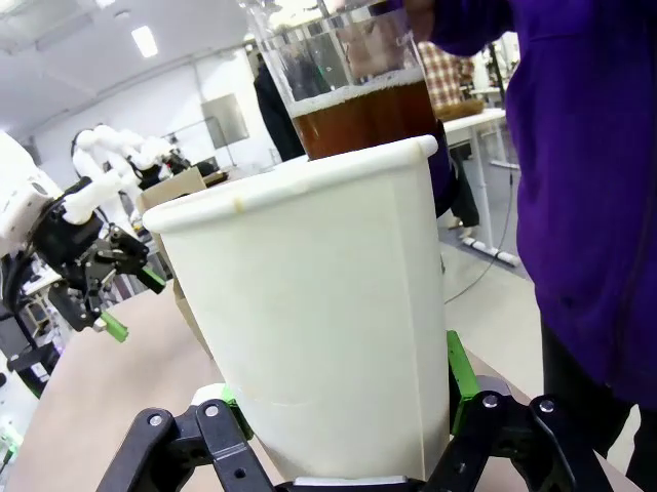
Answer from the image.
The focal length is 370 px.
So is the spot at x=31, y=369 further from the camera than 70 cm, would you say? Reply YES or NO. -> YES.
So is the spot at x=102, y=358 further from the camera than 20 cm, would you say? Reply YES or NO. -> YES.
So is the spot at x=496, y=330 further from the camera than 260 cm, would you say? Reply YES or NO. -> NO.
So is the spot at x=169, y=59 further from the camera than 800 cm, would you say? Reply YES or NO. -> NO.
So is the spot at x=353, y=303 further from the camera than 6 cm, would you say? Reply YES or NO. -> YES.
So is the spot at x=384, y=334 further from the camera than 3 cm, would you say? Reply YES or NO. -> YES.
